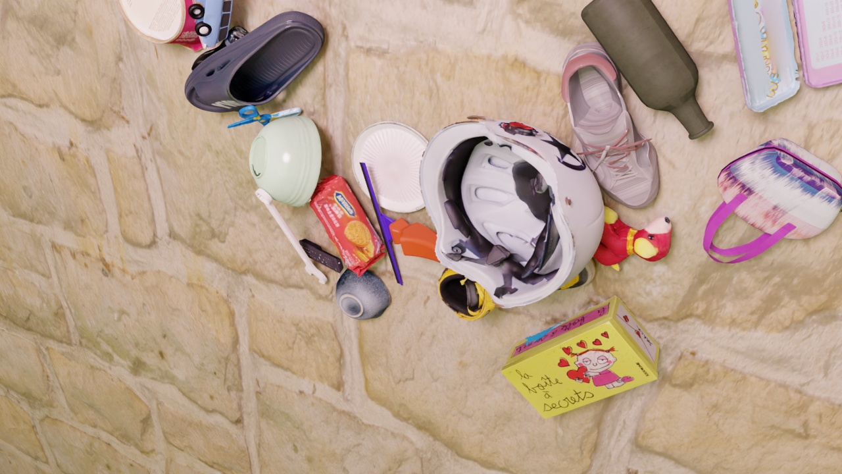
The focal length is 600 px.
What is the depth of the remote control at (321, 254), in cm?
108.6
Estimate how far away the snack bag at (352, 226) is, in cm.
102.9
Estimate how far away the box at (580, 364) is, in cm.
96.8
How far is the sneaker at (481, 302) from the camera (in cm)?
92.1
